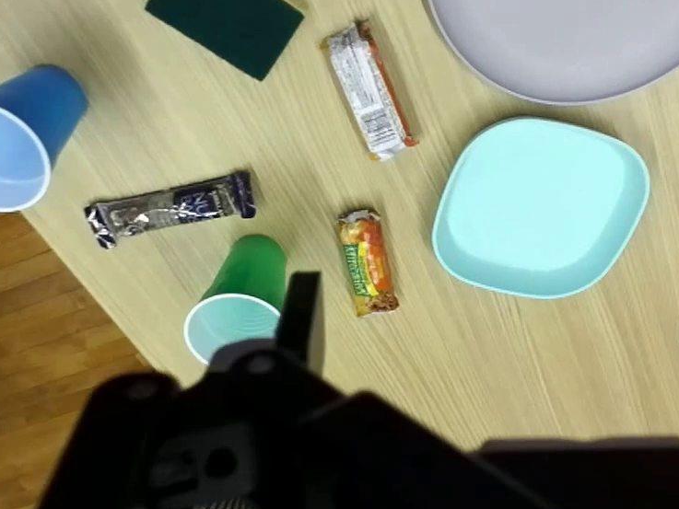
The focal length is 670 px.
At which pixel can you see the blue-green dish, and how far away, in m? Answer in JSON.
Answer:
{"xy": [541, 203], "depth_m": 0.640}

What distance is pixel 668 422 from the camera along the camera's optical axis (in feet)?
2.673

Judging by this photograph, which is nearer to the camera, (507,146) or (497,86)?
(497,86)

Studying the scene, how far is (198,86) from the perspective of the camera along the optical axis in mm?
594

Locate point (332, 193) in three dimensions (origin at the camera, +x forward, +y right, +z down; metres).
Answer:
(0.650, -0.007, -0.059)

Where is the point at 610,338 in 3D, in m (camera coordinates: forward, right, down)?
(0.740, 0.302, 0.093)

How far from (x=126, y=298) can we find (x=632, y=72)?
0.548 meters

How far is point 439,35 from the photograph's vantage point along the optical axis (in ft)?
1.823

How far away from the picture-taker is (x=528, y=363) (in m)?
0.765

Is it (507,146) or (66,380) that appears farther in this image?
(66,380)

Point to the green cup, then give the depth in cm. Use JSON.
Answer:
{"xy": [243, 281], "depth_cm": 59.6}

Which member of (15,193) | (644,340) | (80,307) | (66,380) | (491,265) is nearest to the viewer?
(15,193)

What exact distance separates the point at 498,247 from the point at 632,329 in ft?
0.643

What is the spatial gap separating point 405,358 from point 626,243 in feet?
0.900

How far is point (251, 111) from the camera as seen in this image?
0.605 m

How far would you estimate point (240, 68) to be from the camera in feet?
1.855

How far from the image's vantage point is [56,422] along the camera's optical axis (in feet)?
6.367

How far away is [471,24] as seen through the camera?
543mm

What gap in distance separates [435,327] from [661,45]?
363 mm
